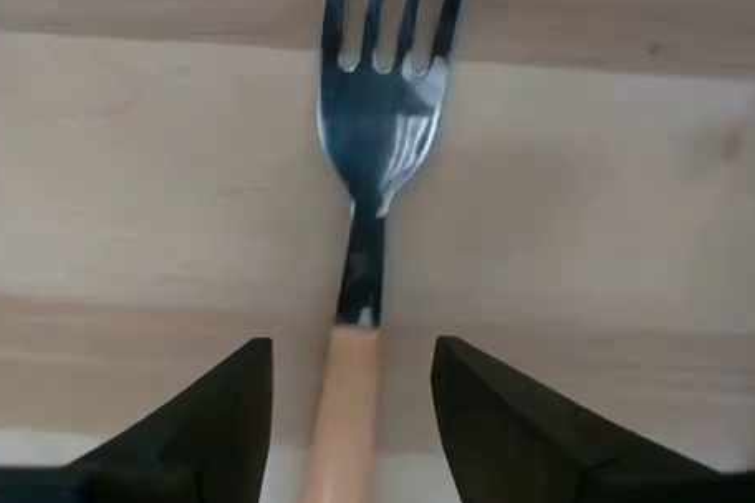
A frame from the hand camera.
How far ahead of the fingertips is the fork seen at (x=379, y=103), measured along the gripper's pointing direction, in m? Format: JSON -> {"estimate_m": 0.007}
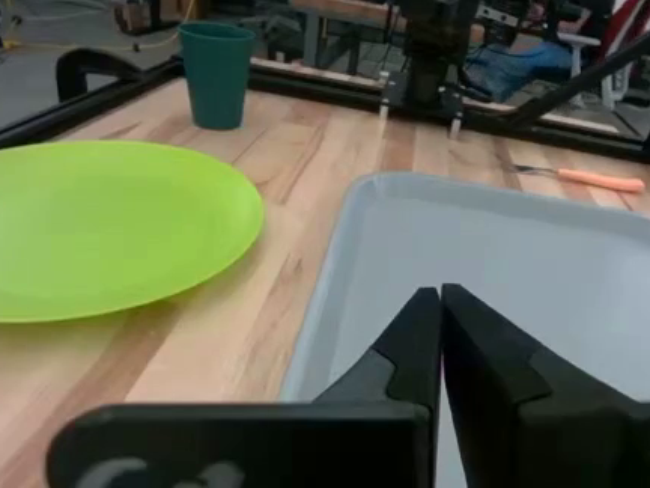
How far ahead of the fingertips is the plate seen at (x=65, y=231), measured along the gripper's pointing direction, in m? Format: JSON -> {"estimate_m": 0.232}
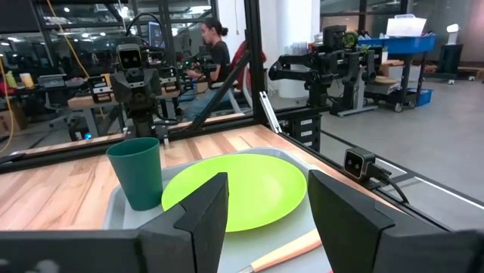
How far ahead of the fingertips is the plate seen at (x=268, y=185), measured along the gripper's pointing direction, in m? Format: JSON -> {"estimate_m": 0.292}
